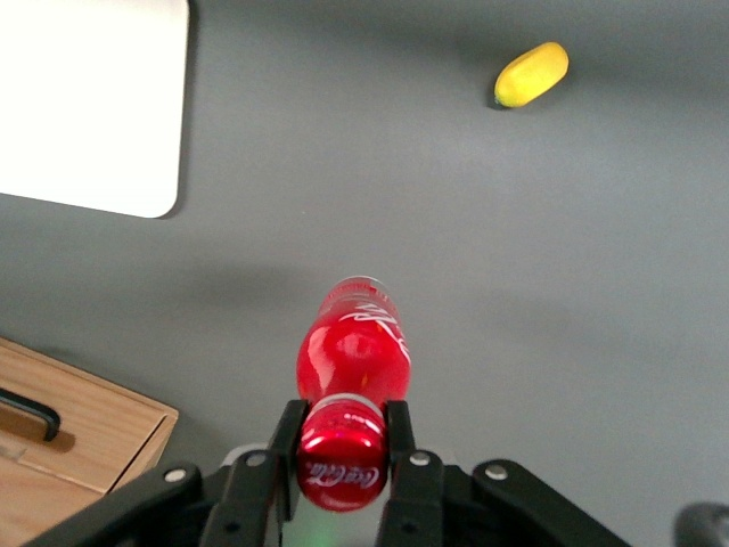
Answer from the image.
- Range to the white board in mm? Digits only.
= 495
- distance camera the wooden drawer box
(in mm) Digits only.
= 515
